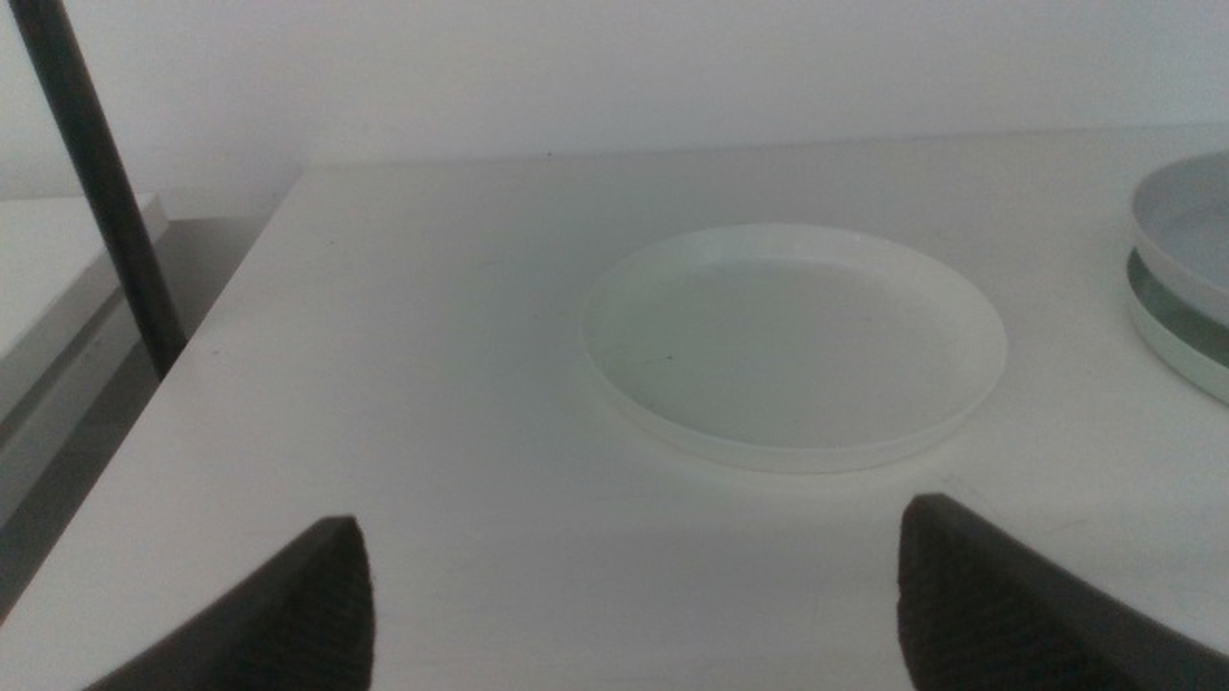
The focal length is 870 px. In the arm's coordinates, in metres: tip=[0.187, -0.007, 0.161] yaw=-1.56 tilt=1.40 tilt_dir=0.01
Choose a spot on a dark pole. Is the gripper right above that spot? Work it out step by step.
Dark pole: pixel (96, 183)
Going straight down, the gripper lands: below the picture
Error right in the picture ≈ -0.241 m
Error up in the picture ≈ 0.303 m
Picture right, in the arm's axes = (cos(yaw), sin(yaw)) = (cos(-1.56), sin(-1.56)) = (0.011, -1.000)
Picture up, in the arm's axes = (-sin(yaw), cos(yaw)) = (1.000, 0.011)
Move = error right × picture right + error up × picture up = -0.241 × (0.011, -1.000) + 0.303 × (1.000, 0.011) = (0.300, 0.244) m
Goal = tip + move = (0.187, -0.007) + (0.300, 0.244) = (0.487, 0.237) m
Distance to move = √(0.300² + 0.244²) = 0.387 m
Lined up (within 0.02 m)? 0.387 ≥ 0.02, so no
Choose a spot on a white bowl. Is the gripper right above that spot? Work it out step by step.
White bowl: pixel (797, 346)
Going straight down, the gripper lands: below the picture
Error right in the picture ≈ 0.082 m
Error up in the picture ≈ 0.259 m
Picture right, in the arm's axes = (cos(yaw), sin(yaw)) = (cos(-1.56), sin(-1.56)) = (0.011, -1.000)
Picture up, in the arm's axes = (-sin(yaw), cos(yaw)) = (1.000, 0.011)
Move = error right × picture right + error up × picture up = 0.082 × (0.011, -1.000) + 0.259 × (1.000, 0.011) = (0.260, -0.079) m
Goal = tip + move = (0.187, -0.007) + (0.260, -0.079) = (0.447, -0.086) m
Distance to move = √(0.260² + (-0.079)²) = 0.272 m
Lined up (within 0.02 m)? 0.272 ≥ 0.02, so no
